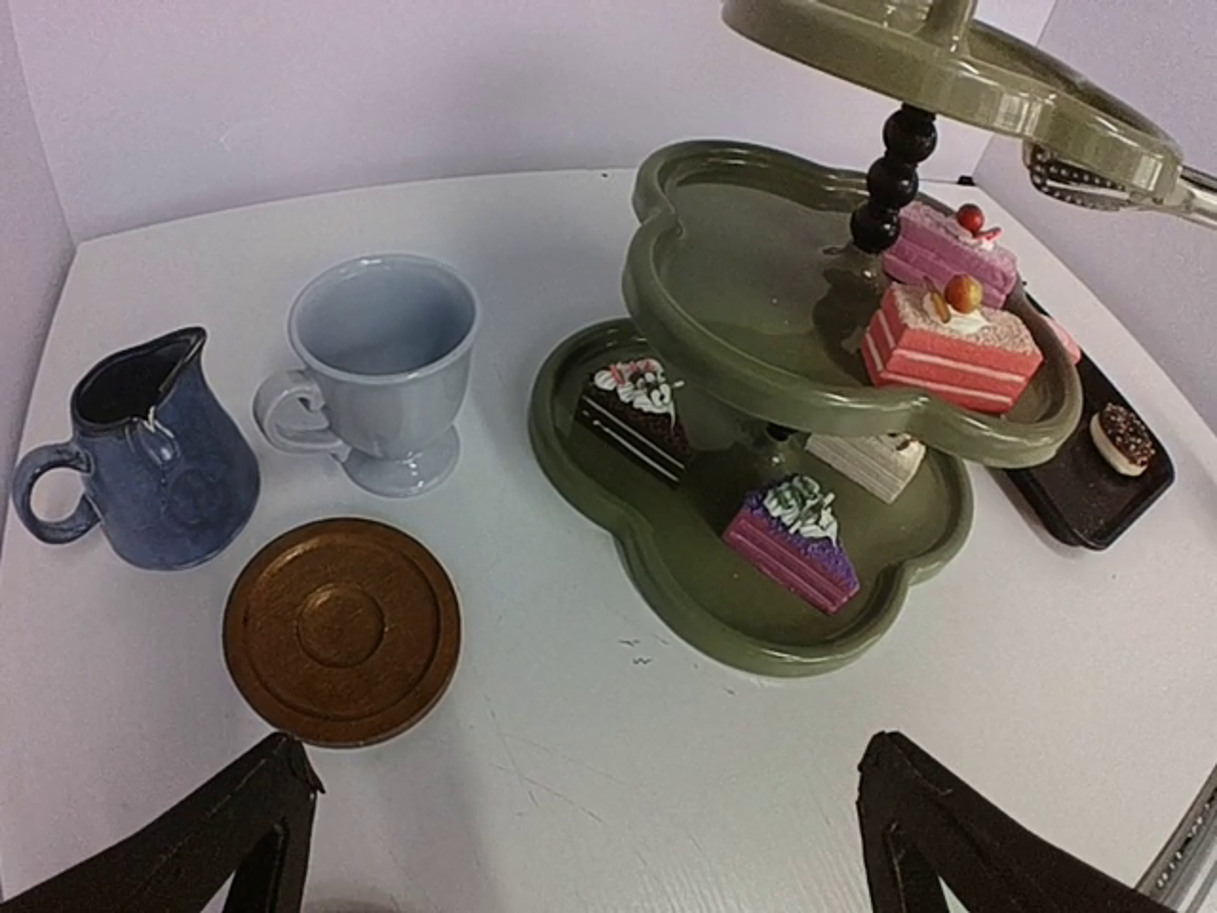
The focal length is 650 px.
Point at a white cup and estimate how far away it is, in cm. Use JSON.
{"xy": [383, 328], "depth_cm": 31.5}
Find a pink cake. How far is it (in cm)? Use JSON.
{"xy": [936, 248], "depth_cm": 25.8}
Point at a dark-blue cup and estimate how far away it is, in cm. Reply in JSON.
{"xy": [166, 465], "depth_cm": 24.5}
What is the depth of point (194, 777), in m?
0.21
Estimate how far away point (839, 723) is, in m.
0.28
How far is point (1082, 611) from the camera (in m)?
0.34
